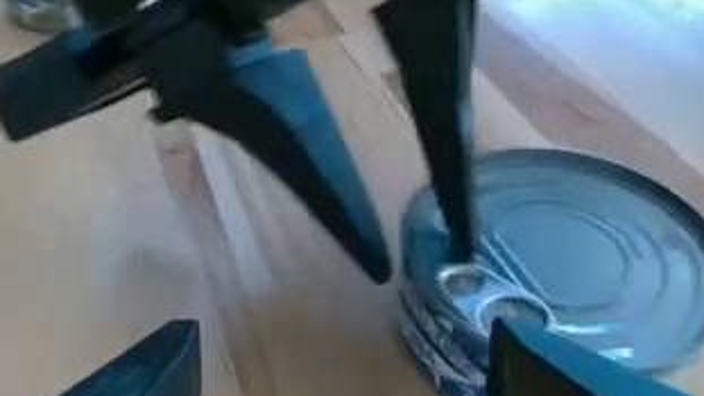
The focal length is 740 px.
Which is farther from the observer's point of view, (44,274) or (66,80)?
(44,274)

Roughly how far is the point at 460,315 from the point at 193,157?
5.31 inches

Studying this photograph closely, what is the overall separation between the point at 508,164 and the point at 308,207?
0.224 feet

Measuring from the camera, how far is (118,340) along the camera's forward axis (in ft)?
0.686

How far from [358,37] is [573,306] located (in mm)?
206

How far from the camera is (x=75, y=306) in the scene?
21.8cm

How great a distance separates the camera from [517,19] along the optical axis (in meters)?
0.381

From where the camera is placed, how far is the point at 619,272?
204 mm

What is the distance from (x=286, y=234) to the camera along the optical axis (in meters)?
0.249

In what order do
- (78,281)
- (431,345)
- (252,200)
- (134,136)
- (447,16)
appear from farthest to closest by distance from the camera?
(134,136), (252,200), (78,281), (431,345), (447,16)

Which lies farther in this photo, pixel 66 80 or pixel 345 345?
pixel 345 345

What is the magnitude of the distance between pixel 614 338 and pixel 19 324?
16.7 cm

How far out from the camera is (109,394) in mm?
76

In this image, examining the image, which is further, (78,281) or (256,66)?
(78,281)

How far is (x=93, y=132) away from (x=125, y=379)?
230 millimetres

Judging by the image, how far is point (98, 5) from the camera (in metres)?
0.136

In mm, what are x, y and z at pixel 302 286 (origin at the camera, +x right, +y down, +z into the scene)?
(-16, 28, 230)

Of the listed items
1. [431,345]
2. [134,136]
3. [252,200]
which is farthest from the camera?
[134,136]

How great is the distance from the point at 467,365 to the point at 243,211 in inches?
4.00

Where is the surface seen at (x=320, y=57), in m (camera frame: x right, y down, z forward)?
(-0.015, -0.065, 0.345)

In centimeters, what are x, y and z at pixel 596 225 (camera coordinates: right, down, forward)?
(6.9, 0.8, 21.7)

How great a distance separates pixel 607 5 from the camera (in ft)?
1.294

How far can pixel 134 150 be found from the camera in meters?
0.282
